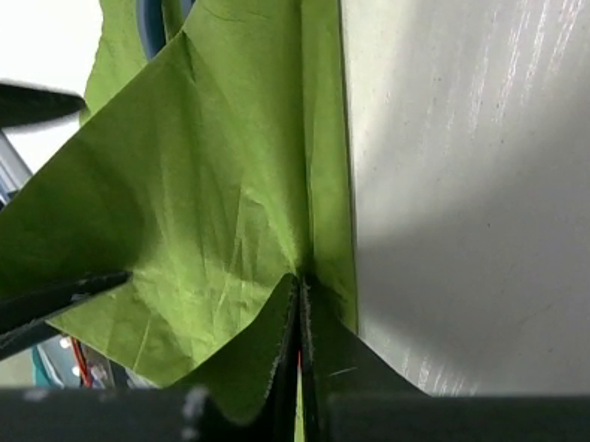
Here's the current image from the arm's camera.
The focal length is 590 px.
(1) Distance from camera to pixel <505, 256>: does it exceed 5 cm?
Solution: Yes
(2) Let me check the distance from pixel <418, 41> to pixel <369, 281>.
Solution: roughly 5.9 cm
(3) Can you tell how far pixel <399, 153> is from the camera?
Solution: Maybe 11.5 cm.
